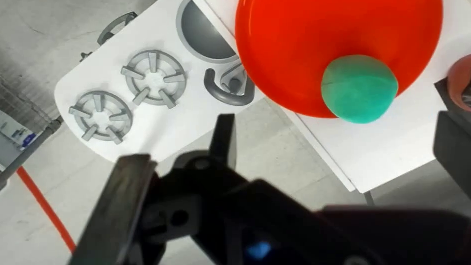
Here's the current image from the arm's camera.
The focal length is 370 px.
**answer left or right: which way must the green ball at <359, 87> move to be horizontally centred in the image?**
Left

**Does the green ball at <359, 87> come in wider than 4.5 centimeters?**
Yes

